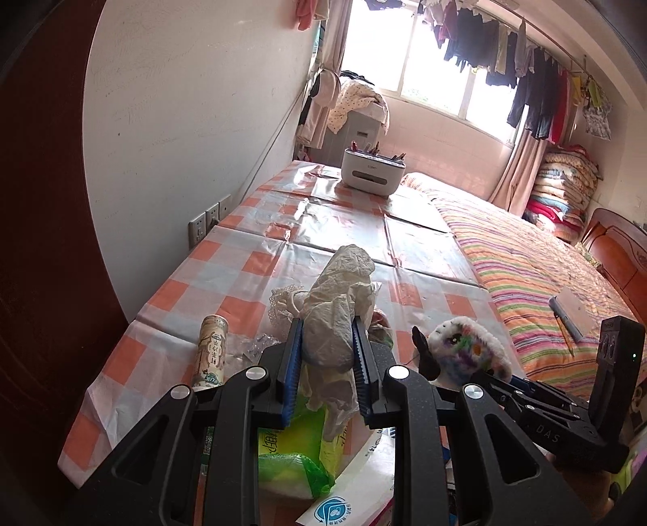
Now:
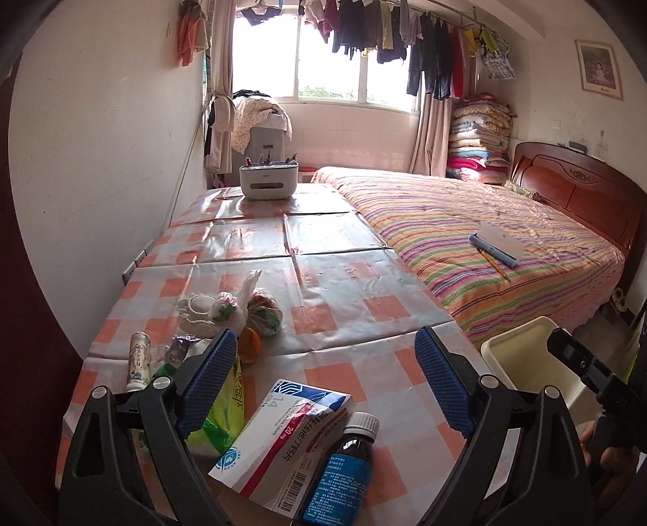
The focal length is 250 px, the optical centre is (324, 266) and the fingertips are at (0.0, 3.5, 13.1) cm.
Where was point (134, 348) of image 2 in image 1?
[210, 337]
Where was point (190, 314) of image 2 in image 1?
[292, 313]
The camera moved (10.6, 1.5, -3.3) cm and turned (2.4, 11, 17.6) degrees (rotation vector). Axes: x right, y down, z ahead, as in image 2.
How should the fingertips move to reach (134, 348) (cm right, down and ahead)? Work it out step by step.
Same point in image 1: (210, 337)
Lens distortion: too large to triangulate
Depth by eye: about 22.3 cm
Right of the camera: about -22.8 cm
Down from the camera: about 9.8 cm
From the fingertips = (right, down, depth) - fingertips = (-22.8, 9.8, 22.3) - (0.0, 3.5, 13.1) = (-22.8, 6.3, 9.2) cm
Between the fingers? no
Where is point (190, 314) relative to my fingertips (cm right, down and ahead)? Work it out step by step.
Same point in image 1: (292, 313)
Lens distortion: too large to triangulate
Depth by eye: about 27.6 cm
Right of the camera: about -16.8 cm
Down from the camera: about 6.0 cm
From the fingertips = (right, down, depth) - fingertips = (-16.8, 6.0, 27.6) - (0.0, 3.5, 13.1) = (-16.8, 2.5, 14.5) cm
Between the fingers? no
